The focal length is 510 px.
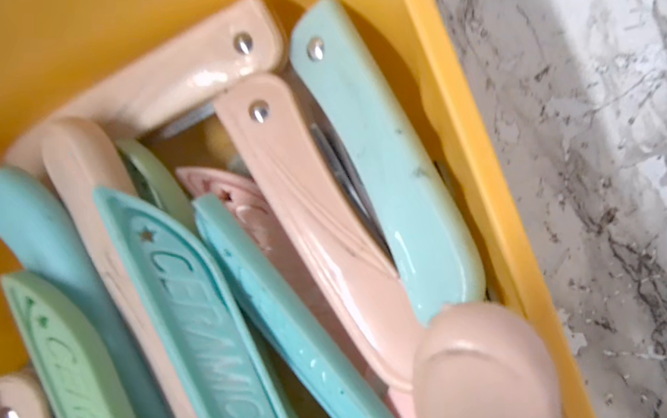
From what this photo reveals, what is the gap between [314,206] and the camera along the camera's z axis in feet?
0.49

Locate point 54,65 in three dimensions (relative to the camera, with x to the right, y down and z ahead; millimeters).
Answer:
(-73, -37, 173)

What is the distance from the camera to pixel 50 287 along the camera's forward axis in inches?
6.52

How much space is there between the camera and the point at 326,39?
0.510 feet

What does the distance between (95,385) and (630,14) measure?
0.19 m

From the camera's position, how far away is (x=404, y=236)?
136 millimetres

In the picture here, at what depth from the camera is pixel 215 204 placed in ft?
0.50

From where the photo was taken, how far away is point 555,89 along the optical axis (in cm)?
16.0

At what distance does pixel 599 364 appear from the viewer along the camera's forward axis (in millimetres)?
155

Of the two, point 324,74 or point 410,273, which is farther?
point 324,74

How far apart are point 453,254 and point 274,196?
0.06 metres

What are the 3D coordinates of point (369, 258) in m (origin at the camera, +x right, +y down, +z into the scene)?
(0.011, 0.013, 0.143)

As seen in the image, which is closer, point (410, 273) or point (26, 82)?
point (410, 273)

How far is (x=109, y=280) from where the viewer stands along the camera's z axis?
0.545ft

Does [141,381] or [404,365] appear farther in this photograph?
[141,381]

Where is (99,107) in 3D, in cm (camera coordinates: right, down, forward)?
(-6.4, -2.8, 17.8)

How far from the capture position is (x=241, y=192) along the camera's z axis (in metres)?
0.17

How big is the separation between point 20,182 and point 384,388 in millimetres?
114

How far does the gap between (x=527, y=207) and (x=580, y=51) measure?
53 millimetres

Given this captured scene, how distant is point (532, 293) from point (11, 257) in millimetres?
165

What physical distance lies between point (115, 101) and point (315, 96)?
60mm
